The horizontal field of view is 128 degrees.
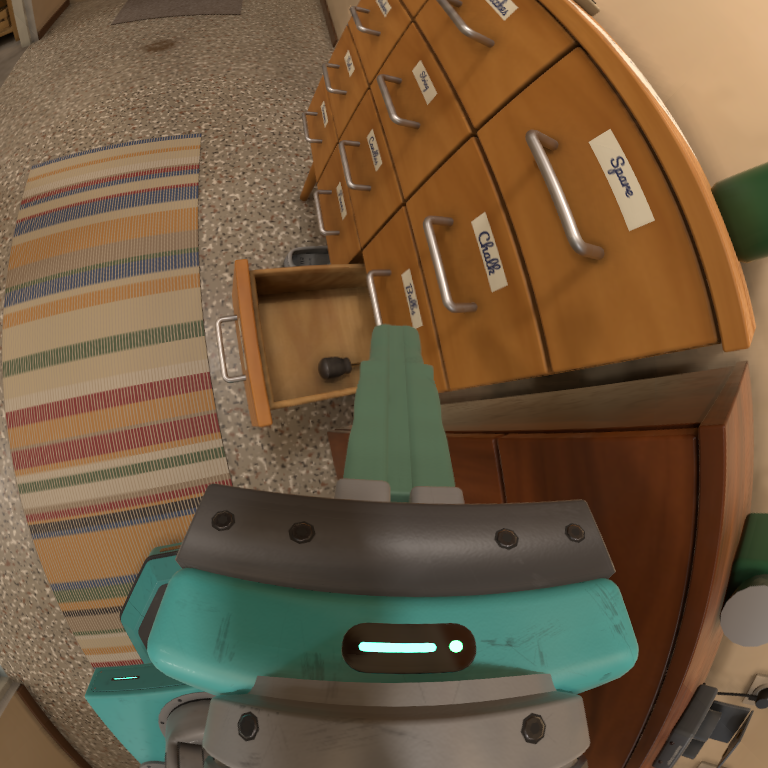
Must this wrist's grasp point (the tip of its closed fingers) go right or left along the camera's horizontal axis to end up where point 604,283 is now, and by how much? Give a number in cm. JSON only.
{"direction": "right", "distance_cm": 14.0}

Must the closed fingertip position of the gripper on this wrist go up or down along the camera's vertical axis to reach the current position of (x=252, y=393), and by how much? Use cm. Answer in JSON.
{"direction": "down", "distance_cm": 3.3}

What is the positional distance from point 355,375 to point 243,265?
26.0 cm

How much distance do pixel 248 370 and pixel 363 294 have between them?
0.28 meters

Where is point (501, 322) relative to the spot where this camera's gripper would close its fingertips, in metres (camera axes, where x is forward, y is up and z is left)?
(0.114, 0.032, -0.095)

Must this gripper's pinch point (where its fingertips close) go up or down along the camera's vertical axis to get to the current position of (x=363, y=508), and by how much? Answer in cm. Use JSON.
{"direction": "down", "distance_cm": 4.4}

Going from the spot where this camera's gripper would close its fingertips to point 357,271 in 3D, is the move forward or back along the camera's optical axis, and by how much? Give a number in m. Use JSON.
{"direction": "forward", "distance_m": 0.356}

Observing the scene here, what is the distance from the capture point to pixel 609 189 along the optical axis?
165 mm

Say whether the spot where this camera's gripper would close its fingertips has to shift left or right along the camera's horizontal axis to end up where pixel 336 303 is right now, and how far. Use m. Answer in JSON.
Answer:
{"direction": "left", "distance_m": 0.087}

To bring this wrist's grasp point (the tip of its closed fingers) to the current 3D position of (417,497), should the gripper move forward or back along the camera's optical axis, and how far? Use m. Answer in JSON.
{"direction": "back", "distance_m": 0.092}

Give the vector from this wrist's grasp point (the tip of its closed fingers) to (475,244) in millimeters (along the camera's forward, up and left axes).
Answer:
(121, 105, -78)

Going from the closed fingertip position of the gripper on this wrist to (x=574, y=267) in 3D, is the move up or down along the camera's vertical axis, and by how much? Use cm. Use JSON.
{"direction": "up", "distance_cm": 6.0}

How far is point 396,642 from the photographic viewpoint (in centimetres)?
3.9

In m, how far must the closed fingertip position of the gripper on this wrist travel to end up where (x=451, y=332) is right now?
0.19

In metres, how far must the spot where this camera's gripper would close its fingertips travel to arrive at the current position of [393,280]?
0.28

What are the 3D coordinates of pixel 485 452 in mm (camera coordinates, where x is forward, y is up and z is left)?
(312, -65, -96)

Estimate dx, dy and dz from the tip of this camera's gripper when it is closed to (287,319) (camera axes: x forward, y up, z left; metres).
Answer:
(0.375, 0.084, 0.163)

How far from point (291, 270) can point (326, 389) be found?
0.20m

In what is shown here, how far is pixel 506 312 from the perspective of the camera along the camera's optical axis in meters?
0.27

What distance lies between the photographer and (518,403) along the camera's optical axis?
0.51 m
